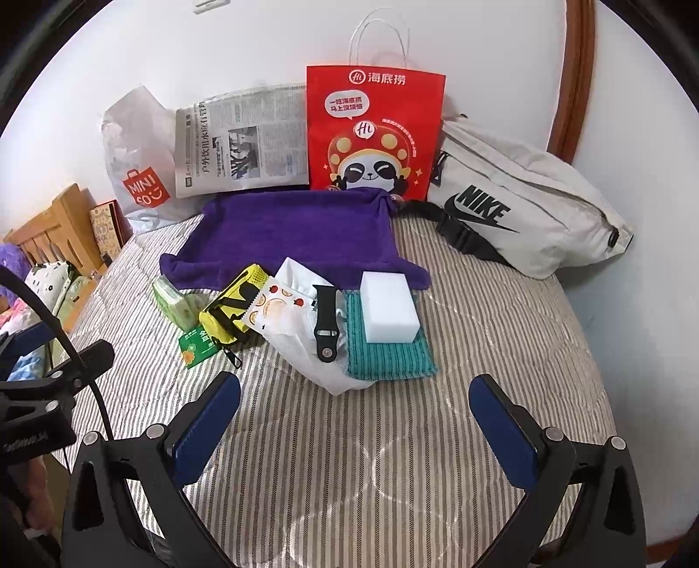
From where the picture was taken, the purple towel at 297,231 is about 44 cm away.
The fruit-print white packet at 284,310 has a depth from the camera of 28 cm.
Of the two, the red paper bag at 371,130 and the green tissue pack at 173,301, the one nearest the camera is the green tissue pack.
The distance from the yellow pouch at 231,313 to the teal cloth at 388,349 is 18 cm.
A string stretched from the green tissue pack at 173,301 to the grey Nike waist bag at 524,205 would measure 51 cm.
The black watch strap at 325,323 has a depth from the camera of 29 cm.
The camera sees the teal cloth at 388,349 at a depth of 27 cm.
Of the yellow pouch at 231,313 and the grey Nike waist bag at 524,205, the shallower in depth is the yellow pouch.
